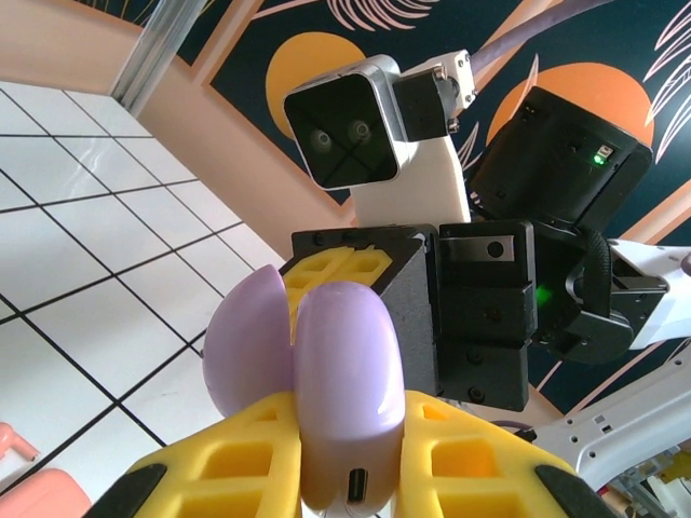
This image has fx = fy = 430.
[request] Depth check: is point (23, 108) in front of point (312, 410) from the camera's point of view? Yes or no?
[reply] No
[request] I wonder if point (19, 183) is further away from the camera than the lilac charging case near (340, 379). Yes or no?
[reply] Yes
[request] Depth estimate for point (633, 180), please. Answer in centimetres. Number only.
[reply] 21
